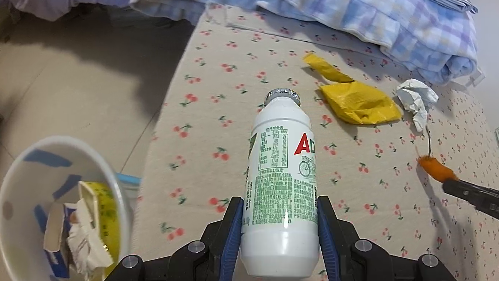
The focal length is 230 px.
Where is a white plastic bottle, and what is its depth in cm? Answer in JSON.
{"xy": [281, 184], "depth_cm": 10.4}
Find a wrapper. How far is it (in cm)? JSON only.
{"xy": [358, 102], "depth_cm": 27.5}
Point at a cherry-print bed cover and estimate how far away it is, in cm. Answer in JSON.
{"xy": [377, 210], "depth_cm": 22.6}
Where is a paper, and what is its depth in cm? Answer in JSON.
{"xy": [416, 99], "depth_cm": 30.8}
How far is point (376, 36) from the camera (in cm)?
29.8
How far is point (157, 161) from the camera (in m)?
0.179
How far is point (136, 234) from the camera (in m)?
0.144
